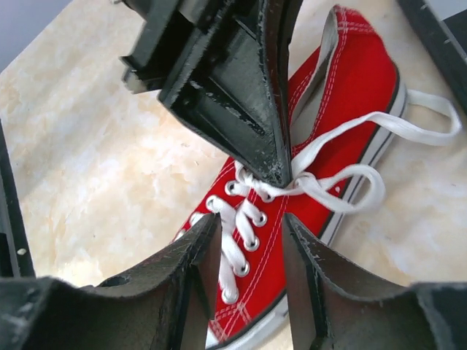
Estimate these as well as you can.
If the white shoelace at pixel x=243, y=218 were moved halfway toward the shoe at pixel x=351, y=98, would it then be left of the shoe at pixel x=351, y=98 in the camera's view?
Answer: yes
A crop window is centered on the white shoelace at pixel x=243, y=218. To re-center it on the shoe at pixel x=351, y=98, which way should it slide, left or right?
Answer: right
